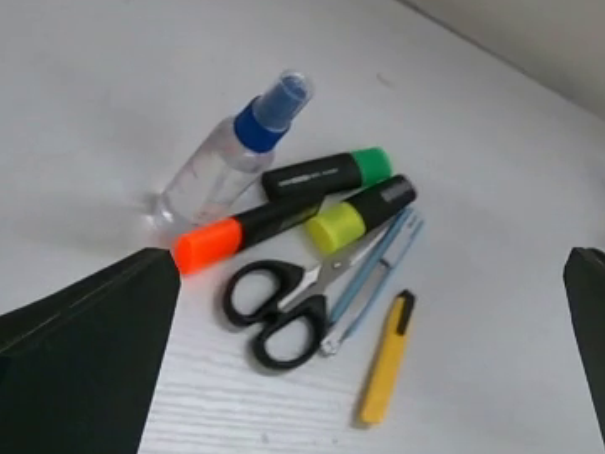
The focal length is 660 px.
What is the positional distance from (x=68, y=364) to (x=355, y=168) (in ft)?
1.19

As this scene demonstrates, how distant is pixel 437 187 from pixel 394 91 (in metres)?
0.09

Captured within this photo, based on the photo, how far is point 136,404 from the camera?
133 mm

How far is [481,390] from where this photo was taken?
44.7 centimetres

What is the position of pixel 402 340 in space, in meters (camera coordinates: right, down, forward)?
(0.065, 0.072, 0.421)

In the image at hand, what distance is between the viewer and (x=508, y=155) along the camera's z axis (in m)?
0.60

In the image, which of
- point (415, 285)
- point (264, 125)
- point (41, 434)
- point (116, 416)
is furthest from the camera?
point (415, 285)

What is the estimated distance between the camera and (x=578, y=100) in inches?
30.62

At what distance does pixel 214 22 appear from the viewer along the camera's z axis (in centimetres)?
46.9

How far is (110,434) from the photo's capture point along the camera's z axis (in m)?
0.12

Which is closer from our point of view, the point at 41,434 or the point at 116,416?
the point at 41,434

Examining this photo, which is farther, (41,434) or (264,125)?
(264,125)

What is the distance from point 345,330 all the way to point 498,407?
5.19 inches

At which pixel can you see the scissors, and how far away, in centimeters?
(274, 303), 38.0 centimeters

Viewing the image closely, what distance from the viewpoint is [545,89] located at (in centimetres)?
71.0

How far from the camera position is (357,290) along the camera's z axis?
0.42 metres

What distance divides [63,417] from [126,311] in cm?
2.6

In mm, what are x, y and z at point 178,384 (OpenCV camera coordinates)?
(-59, 77, 340)
